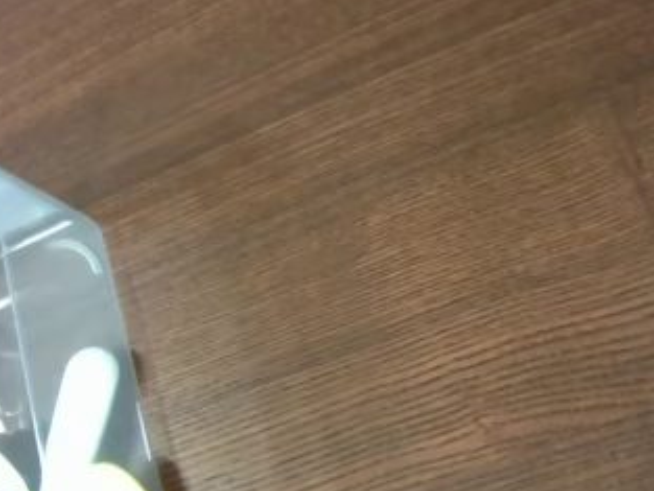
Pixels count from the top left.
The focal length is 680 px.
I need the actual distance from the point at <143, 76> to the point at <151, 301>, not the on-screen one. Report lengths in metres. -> It's about 0.103 meters.
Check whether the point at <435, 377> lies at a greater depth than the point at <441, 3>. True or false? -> false
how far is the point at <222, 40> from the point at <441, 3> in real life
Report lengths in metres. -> Straight line: 0.095 meters.
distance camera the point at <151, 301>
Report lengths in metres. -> Close to 0.272 meters.
